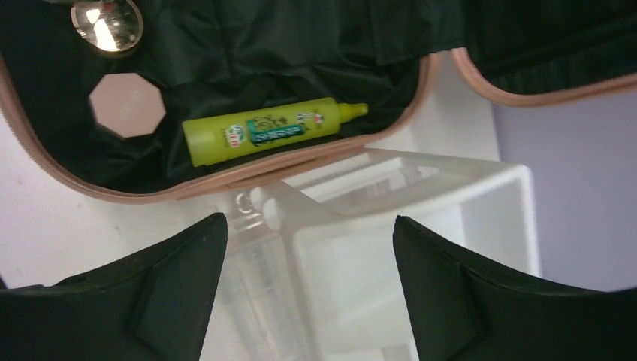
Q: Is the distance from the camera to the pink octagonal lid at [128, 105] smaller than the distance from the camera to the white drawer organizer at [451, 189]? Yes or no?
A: no
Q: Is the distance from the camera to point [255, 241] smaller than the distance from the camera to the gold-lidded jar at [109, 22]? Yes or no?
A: no
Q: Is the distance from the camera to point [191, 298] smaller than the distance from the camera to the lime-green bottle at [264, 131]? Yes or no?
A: yes
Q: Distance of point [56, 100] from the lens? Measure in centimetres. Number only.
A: 28.6
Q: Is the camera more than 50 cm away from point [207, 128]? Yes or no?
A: no
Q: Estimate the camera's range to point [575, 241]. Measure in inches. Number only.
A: 20.4
